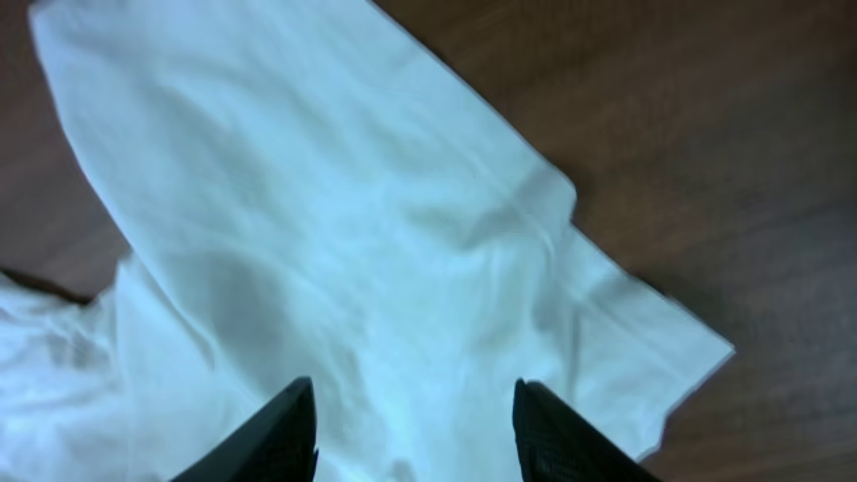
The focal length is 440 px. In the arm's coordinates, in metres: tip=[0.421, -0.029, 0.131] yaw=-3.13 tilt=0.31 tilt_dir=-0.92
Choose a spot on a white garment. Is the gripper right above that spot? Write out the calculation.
White garment: pixel (340, 212)
Spot straight below the gripper: (475, 258)
Offset right in the picture: about -0.075 m
Offset up in the picture: about 0.022 m
Picture right, in the arm's axes = (cos(yaw), sin(yaw)) = (cos(-3.13), sin(-3.13)) = (-1.000, -0.012)
Picture up, in the arm's axes = (-sin(yaw), cos(yaw)) = (0.012, -1.000)
Move = offset right * picture right + offset up * picture up = -0.075 * (-1.000, -0.012) + 0.022 * (0.012, -1.000) = (0.075, -0.021) m
Target = tip + move = (0.421, -0.029) + (0.075, -0.021) = (0.496, -0.050) m
Distance to move = sqrt(0.075^2 + (-0.021)^2) = 0.078 m
Lined up (within 0.02 m)? 0.078 >= 0.02, so no
